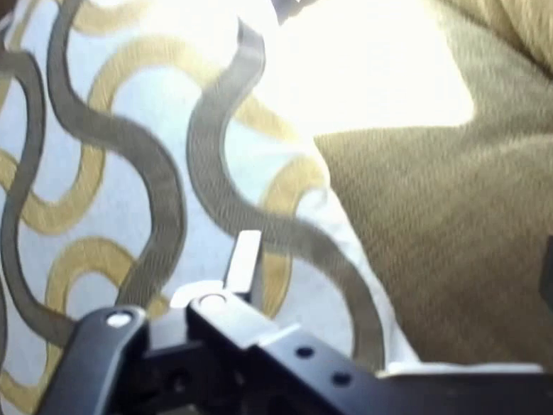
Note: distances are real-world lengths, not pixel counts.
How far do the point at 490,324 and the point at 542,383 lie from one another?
0.886 feet

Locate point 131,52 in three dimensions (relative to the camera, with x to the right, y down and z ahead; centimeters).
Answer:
(-8.6, -9.3, 31.5)

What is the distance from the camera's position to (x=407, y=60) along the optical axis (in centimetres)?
42.1

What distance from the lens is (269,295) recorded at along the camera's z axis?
28.2 centimetres

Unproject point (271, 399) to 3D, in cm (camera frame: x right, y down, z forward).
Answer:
(-0.1, 3.5, 9.5)

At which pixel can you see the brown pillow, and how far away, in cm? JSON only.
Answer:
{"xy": [128, 174], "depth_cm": 30.9}

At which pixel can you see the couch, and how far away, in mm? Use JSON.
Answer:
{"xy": [468, 224], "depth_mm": 352}

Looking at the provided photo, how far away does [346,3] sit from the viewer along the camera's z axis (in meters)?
0.474

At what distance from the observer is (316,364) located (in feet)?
0.289

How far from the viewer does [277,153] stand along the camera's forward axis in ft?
1.000

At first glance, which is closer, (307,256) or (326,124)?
(307,256)

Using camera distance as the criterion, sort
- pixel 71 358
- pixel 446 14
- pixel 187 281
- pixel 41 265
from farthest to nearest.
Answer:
pixel 446 14 → pixel 41 265 → pixel 187 281 → pixel 71 358

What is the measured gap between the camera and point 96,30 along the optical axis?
32.7 cm

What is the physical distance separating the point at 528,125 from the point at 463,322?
14.7 cm

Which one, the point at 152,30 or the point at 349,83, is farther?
the point at 349,83

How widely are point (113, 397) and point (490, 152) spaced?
0.333 metres

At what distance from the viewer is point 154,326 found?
4.55 inches

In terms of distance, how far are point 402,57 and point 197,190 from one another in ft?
0.741

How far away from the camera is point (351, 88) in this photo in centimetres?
43.6
